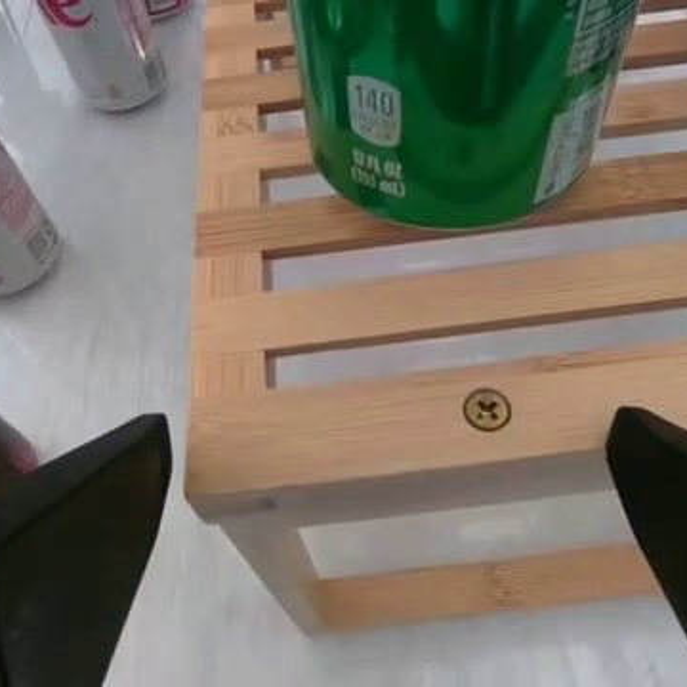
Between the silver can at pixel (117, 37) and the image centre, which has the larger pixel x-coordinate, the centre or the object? the centre
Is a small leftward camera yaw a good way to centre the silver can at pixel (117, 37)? yes
